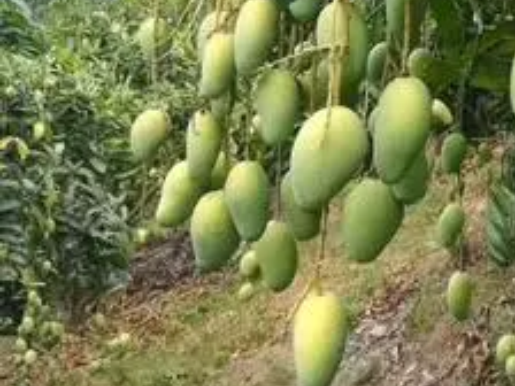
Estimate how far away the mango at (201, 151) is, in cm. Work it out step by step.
Endpoints: (203, 110), (203, 183)
Real size ≈ 5.3 cm
Apparent size = 183 - 110 = 73 px
Focal length ≈ 1210 px
Depth = focal length * real size / apparent size = 1210 * 5.3 / 73 = 87.8 cm
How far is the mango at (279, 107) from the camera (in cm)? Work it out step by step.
Endpoints: (276, 67), (276, 147)
Real size ≈ 5.3 cm
Apparent size = 147 - 67 = 80 px
Depth = focal length * real size / apparent size = 1210 * 5.3 / 80 = 80.2 cm
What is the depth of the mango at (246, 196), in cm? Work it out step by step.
Endpoints: (243, 160), (249, 242)
Real size ≈ 5.6 cm
Apparent size = sqrt((249 - 243)^2 + (242 - 160)^2) = 82 px
Depth = focal length * real size / apparent size = 1210 * 5.6 / 82 = 82.6 cm
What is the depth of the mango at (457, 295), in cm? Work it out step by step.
Endpoints: (461, 271), (457, 320)
Real size ≈ 6.7 cm
Apparent size = sqrt((461 - 457)^2 + (320 - 271)^2) = 49 px
Depth = focal length * real size / apparent size = 1210 * 6.7 / 49 = 165.4 cm
